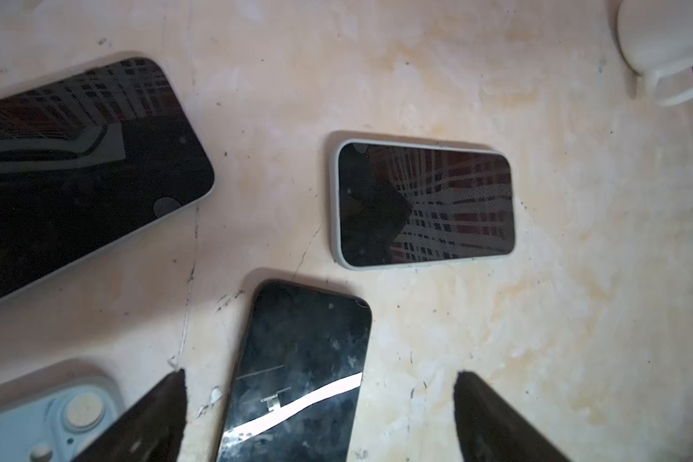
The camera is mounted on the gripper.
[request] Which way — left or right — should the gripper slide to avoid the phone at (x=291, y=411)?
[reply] right
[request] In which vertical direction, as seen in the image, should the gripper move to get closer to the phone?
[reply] down
